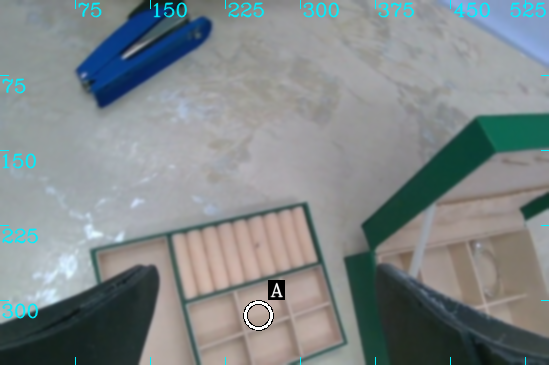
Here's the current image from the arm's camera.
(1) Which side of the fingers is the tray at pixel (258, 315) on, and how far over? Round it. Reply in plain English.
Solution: Around 2 centimeters to the left.
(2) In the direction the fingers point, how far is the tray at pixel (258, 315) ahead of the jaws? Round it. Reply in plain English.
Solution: 10 centimeters forward.
